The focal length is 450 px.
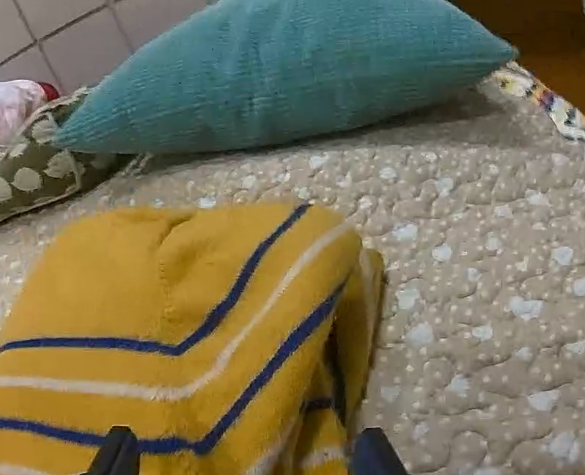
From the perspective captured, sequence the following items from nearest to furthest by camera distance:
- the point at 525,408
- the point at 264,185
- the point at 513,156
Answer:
the point at 525,408 → the point at 513,156 → the point at 264,185

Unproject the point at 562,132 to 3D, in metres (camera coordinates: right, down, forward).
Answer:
(0.237, -0.102, 0.340)

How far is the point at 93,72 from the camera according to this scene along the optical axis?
1.95 meters

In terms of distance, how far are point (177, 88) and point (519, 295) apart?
1.048 feet

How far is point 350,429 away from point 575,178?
0.23 m

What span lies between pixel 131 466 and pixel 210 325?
0.264ft

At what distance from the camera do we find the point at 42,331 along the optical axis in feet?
0.61

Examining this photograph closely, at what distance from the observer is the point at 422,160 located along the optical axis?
312mm

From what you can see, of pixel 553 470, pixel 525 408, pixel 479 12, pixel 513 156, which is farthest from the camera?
pixel 479 12

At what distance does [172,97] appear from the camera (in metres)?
0.38

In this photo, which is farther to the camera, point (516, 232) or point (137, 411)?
point (516, 232)

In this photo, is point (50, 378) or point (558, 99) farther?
point (558, 99)

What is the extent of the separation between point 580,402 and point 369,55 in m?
0.28

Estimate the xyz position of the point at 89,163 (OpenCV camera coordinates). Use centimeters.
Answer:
(-22.9, -9.2, 48.0)

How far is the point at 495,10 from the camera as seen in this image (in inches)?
90.19

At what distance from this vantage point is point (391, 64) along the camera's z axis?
33.3cm

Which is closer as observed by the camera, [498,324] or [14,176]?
[498,324]

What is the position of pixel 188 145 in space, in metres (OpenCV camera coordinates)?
(-0.096, -0.090, 0.417)

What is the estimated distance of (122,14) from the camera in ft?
5.86

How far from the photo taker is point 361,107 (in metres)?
0.37

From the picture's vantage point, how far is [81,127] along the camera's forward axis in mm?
393

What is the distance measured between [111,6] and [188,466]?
83.98 inches

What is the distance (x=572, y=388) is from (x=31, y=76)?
2433mm
